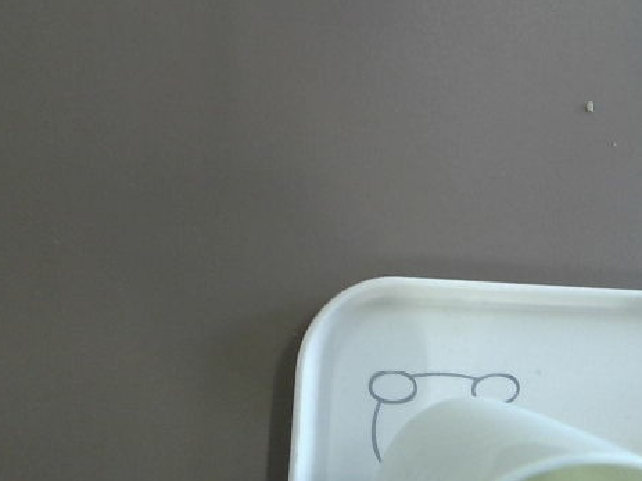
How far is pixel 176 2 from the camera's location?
0.24 m

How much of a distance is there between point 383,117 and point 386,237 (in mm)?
48

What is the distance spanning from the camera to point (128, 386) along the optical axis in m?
0.23

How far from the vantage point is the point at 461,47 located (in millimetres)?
259

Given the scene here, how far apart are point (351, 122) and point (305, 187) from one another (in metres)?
0.03

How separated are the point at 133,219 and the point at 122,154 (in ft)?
0.08

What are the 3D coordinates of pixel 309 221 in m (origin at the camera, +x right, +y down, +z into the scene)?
(-0.004, -0.007, 0.245)

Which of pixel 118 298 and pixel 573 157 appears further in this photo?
pixel 573 157

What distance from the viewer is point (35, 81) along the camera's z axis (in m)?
0.23

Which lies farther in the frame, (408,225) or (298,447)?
(408,225)

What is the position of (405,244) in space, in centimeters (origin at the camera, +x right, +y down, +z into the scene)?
(3.3, 0.2, 25.1)

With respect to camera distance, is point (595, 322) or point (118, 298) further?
point (595, 322)

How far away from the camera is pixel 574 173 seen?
264 millimetres

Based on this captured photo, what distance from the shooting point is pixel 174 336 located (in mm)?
235

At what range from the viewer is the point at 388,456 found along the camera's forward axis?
240 millimetres

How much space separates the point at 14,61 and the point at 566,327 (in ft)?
0.76

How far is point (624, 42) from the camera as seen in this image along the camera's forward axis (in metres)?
0.27

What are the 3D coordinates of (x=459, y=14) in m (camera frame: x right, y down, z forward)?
(0.057, -0.093, 0.260)

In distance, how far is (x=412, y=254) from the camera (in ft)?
0.82

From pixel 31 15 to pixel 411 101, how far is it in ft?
0.47

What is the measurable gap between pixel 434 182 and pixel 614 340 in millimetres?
99
